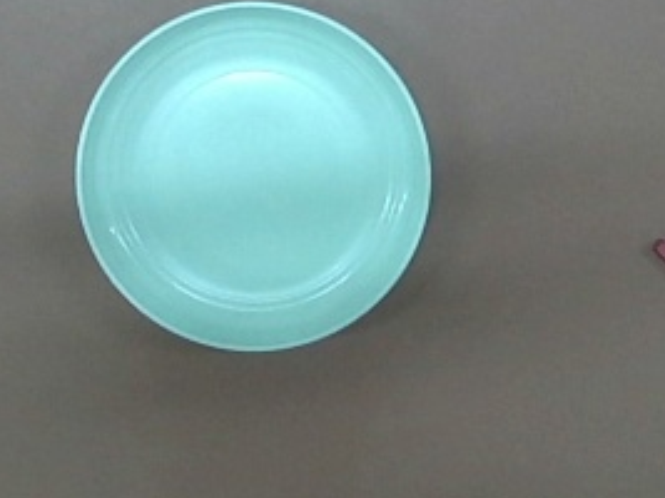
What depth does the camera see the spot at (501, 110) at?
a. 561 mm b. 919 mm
a. 561 mm
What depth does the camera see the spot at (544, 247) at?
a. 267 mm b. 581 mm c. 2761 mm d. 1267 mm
b. 581 mm
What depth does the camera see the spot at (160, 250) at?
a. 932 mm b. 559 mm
b. 559 mm
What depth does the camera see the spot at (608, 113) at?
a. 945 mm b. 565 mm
b. 565 mm
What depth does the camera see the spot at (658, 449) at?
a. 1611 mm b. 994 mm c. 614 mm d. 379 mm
c. 614 mm
